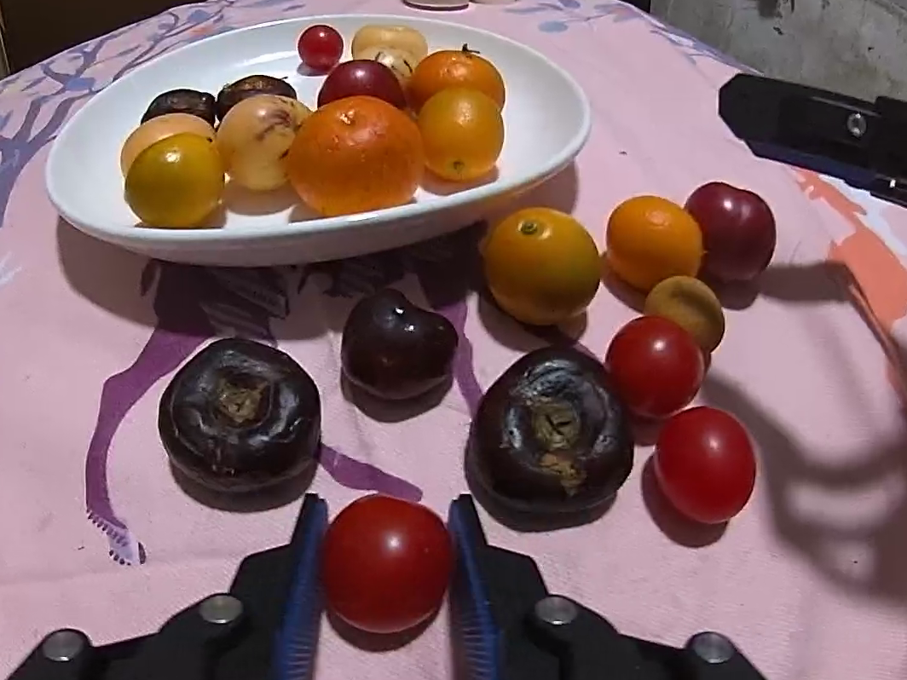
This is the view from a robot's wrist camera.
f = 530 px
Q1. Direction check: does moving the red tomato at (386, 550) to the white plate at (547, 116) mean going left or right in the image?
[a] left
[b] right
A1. b

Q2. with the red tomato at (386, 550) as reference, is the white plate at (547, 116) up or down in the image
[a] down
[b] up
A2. b

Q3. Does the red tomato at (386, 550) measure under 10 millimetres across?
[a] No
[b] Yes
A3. a

